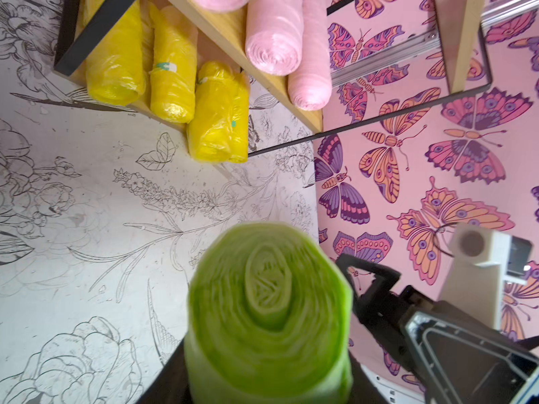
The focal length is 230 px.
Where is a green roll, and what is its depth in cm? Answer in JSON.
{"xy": [268, 333], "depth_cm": 6.2}
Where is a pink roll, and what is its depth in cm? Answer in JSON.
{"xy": [275, 17], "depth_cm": 19.0}
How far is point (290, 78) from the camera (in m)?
0.26
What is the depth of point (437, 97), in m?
0.65
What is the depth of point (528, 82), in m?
0.55
